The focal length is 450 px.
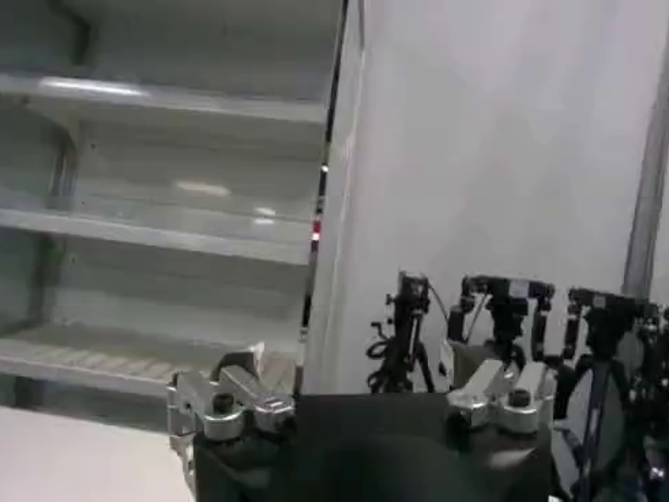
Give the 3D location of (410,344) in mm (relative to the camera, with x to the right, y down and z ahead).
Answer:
(178, 216, 1038)

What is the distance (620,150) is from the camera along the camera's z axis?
5.159ft

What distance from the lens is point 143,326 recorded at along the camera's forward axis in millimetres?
1486

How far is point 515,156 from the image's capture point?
5.237 ft

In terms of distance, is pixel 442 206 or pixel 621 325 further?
pixel 442 206

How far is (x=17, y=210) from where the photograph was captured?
3.777 feet

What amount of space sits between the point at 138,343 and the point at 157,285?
0.19 meters

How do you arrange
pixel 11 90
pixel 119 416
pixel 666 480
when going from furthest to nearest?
pixel 119 416, pixel 11 90, pixel 666 480

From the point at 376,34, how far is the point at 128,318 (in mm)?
1304

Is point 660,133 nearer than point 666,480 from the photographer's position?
No

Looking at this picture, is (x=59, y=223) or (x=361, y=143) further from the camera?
(x=361, y=143)

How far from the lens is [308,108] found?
1113 millimetres

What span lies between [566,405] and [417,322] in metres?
0.61

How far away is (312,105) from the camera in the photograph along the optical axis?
1.12 meters

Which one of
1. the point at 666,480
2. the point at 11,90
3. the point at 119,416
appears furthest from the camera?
the point at 119,416

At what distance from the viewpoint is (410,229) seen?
5.275 ft

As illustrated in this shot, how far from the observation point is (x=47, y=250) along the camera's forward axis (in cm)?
148.2

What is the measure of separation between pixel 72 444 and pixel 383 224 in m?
1.17

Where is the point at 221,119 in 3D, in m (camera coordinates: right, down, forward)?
(-0.300, -0.349, 1.212)

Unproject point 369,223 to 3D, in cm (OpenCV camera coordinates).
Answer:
(12.8, -9.9, 161.1)

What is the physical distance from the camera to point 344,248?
160.4 cm

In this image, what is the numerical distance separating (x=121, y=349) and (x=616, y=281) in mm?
1665

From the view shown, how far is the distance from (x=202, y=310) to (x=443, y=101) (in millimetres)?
1102
